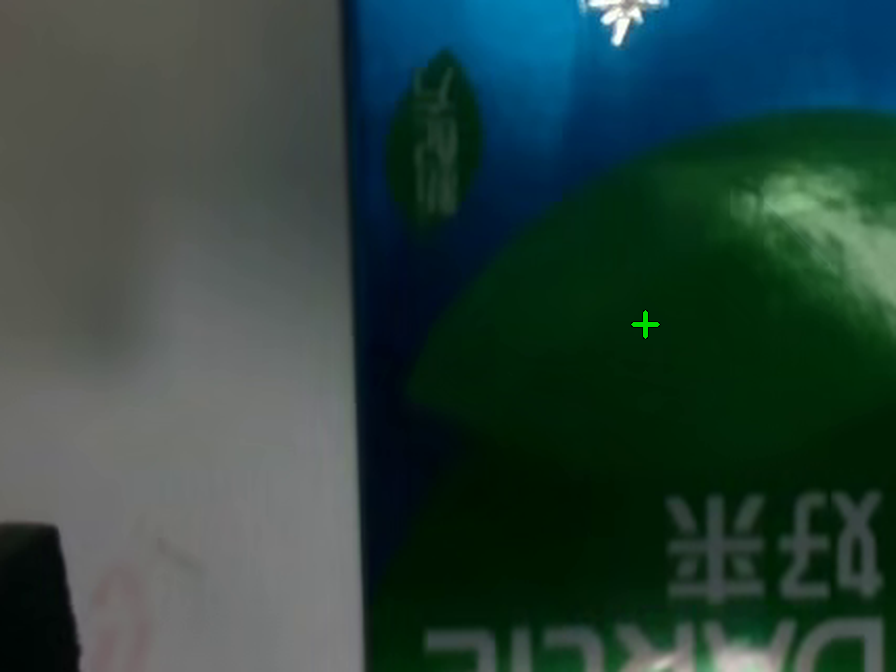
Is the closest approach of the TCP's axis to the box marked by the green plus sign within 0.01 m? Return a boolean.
False

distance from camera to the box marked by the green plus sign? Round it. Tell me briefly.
That's 0.11 m.

